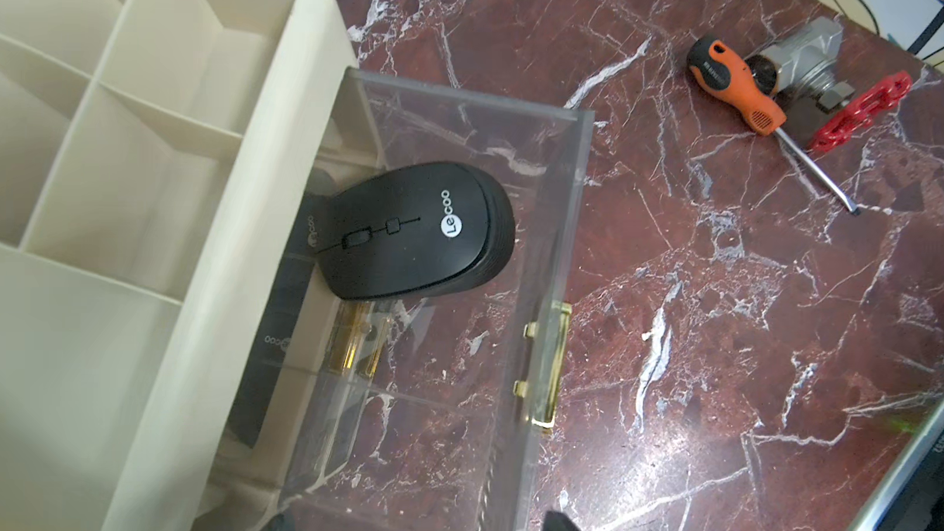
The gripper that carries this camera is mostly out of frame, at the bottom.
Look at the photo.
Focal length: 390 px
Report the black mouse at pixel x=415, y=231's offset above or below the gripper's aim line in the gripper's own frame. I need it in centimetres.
up 3.5
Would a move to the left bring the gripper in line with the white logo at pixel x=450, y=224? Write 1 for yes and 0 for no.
0
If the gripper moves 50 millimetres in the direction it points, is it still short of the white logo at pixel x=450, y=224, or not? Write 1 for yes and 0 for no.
1
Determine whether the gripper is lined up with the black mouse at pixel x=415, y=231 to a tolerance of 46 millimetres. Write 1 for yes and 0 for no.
1
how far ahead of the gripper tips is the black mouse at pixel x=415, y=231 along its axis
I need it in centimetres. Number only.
11.6
